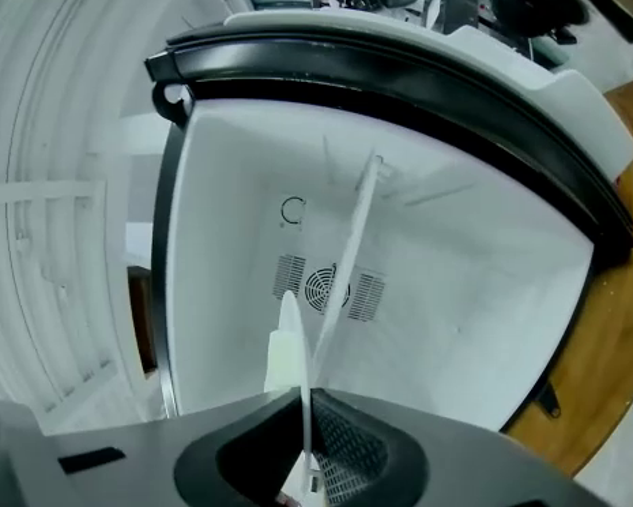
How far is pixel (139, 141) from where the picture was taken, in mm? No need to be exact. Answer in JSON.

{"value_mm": 1191}

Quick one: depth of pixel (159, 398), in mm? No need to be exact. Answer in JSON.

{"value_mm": 2227}

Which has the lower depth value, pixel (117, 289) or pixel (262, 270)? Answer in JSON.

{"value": "pixel (262, 270)"}

